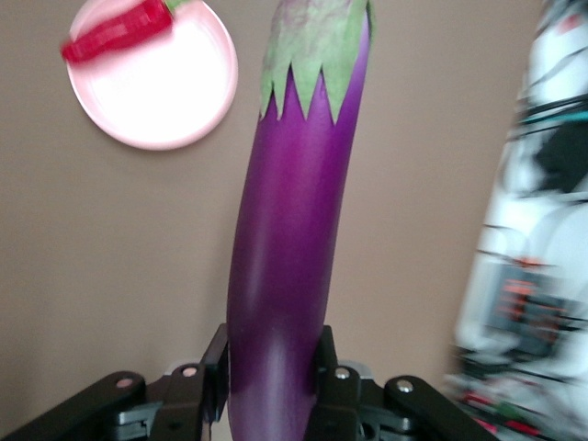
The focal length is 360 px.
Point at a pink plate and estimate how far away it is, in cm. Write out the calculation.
Location: (162, 106)
Endpoints: (95, 122), (234, 49)
Span in the image = √((234 − 95)² + (122 − 49)²) = 157 px
True span ≈ 19.3 cm
Depth = focal length × true span ÷ span in the image = 360 × 19.3 ÷ 157 = 44.3 cm
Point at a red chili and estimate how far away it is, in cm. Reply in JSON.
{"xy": [116, 35], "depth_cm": 41.6}
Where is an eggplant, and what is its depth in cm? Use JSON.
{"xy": [284, 238], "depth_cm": 11.8}
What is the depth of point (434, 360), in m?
0.531
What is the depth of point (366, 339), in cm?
51.5
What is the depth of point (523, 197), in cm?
51.8
